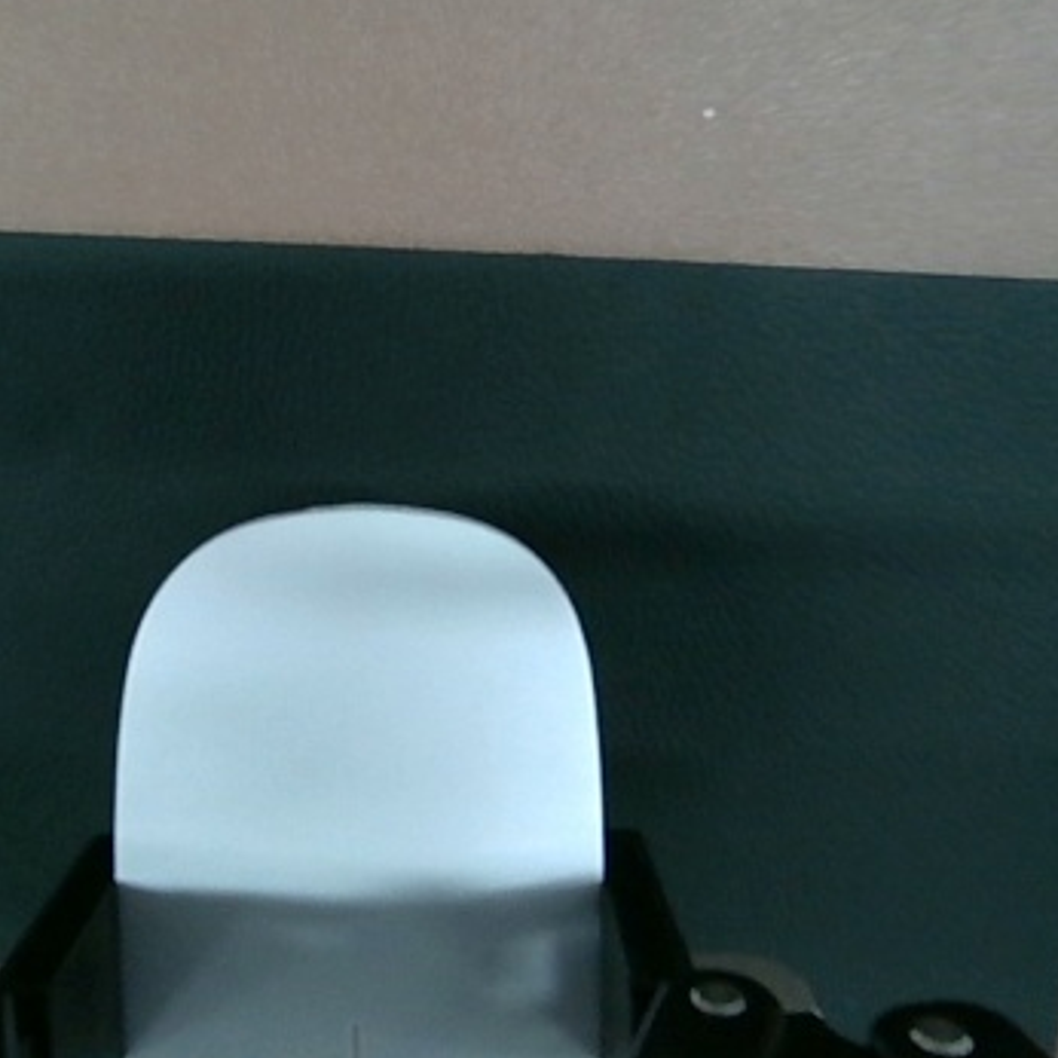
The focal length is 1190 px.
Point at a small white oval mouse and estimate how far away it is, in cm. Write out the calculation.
Position in the image: (362, 784)
Opposite edges: (114, 831), (600, 831)
Size in pixels = 600 - 114 = 486 px
Real size ≈ 6.2 cm
Depth = focal length * real size / size in pixels = 1190 * 6.2 / 486 = 15.2 cm
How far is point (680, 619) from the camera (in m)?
0.18
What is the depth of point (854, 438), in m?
0.17
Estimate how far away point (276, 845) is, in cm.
14.9
